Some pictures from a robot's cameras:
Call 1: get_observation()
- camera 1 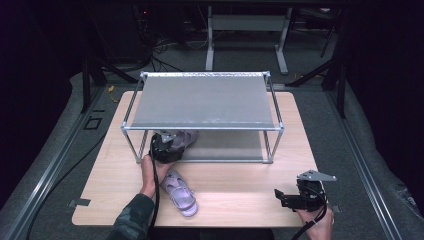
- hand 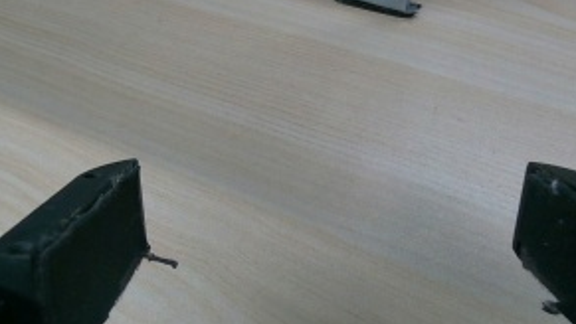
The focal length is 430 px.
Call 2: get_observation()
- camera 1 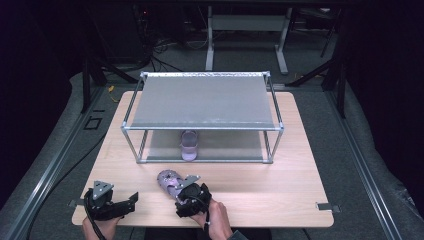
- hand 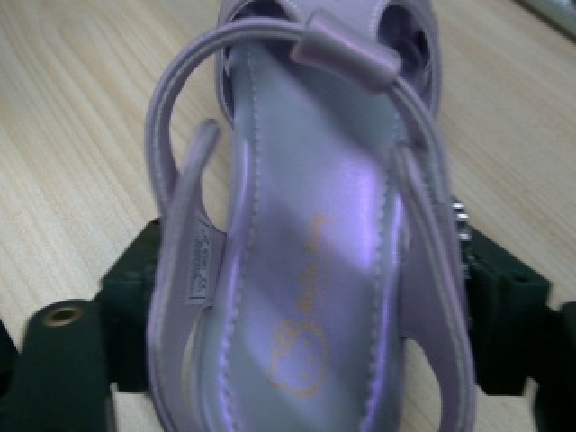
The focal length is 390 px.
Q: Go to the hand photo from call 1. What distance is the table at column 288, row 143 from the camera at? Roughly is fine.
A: About 17 centimetres
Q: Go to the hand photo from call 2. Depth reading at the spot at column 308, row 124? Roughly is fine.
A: About 12 centimetres
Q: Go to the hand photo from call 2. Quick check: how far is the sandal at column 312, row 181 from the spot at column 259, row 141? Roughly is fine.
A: About 2 centimetres
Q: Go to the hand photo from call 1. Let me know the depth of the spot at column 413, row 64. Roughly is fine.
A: About 19 centimetres
